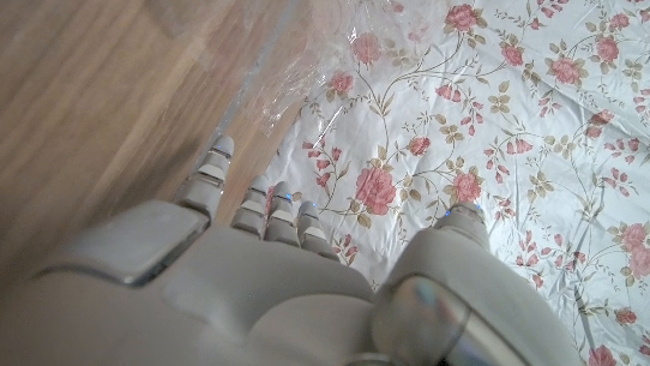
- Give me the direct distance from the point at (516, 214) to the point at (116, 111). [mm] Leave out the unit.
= 643
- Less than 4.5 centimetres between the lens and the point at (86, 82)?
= no
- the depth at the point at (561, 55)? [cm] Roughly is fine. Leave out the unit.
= 59
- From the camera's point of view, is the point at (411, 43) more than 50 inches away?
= no
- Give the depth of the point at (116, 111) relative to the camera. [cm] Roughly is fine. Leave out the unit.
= 11
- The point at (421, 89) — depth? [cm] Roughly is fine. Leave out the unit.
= 56
